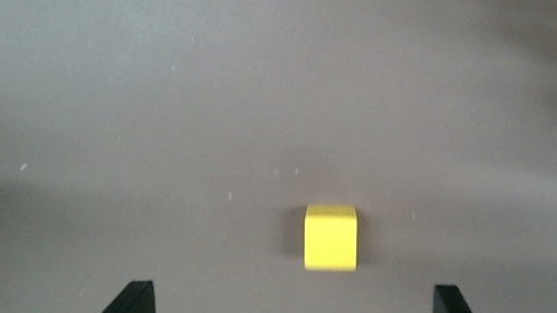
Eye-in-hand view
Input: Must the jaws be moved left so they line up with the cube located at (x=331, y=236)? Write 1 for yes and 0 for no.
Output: 0
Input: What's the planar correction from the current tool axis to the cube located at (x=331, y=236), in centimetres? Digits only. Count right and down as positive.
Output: 1.5, 8.0
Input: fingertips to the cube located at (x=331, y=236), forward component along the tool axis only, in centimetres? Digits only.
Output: 28.0
